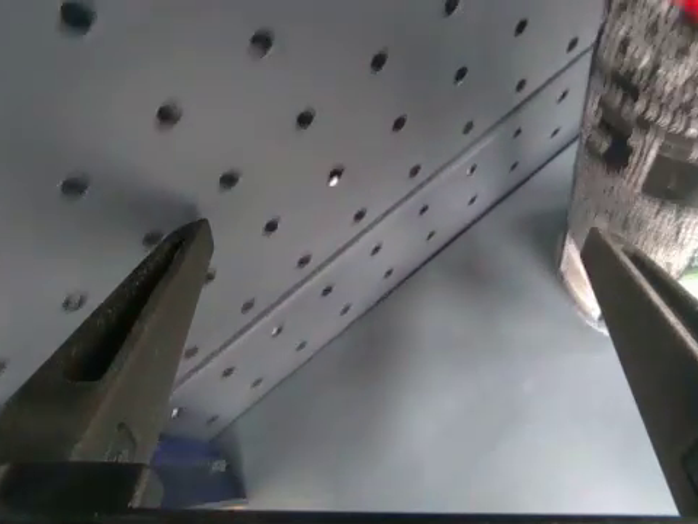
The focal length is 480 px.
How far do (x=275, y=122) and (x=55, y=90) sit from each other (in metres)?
0.05

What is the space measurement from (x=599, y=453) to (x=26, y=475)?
183 mm

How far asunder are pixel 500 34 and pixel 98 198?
12.2 centimetres

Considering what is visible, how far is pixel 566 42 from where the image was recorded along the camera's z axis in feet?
0.55

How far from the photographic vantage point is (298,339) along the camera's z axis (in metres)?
0.20

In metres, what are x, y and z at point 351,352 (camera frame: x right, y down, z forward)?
(0.001, 0.041, 0.217)

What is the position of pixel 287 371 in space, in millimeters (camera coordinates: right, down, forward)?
(-27, 49, 216)

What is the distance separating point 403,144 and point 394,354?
3.84 inches

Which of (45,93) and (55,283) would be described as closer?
(45,93)

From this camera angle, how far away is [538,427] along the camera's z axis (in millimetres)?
185

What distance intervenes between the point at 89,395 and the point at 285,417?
0.482 feet

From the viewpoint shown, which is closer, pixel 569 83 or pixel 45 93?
pixel 45 93

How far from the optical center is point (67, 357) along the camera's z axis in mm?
81

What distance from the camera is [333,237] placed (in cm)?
16.7

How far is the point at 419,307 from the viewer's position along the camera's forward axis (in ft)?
0.71

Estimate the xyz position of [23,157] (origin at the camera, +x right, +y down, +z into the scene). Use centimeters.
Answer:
(-6.0, -1.9, 8.9)

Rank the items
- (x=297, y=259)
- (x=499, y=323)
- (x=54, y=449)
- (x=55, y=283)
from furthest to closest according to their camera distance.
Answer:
(x=499, y=323) → (x=297, y=259) → (x=55, y=283) → (x=54, y=449)

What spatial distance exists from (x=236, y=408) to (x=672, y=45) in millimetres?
195

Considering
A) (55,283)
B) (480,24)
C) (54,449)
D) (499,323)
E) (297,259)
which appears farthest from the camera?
(499,323)

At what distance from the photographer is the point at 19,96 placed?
0.268 ft

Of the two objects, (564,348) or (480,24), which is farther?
(564,348)

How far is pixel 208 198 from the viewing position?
12.2 centimetres

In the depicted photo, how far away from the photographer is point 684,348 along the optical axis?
83mm
